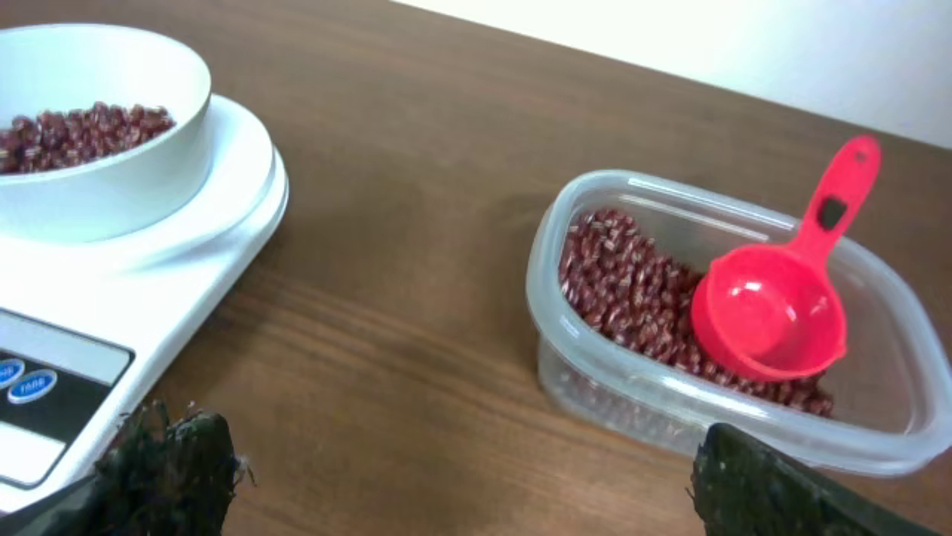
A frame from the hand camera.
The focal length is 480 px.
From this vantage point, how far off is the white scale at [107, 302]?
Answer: 8.2 inches
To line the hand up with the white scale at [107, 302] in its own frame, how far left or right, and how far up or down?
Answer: left 6.3 inches; down 1.2 inches
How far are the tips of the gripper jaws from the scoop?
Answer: 7.3 inches
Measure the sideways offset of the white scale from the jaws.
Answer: left 6.3 inches
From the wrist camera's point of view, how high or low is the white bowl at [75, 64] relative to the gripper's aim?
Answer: up 2.5 inches
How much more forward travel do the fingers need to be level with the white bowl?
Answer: 7.4 inches
